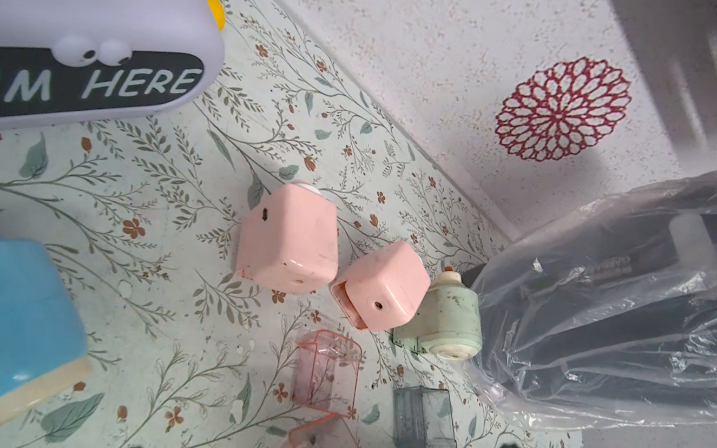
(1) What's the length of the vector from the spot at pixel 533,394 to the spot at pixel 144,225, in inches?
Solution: Roughly 16.9 inches in a straight line.
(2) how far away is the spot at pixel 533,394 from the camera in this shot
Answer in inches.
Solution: 16.4 inches or so.
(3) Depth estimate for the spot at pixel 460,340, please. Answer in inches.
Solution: 13.7 inches.
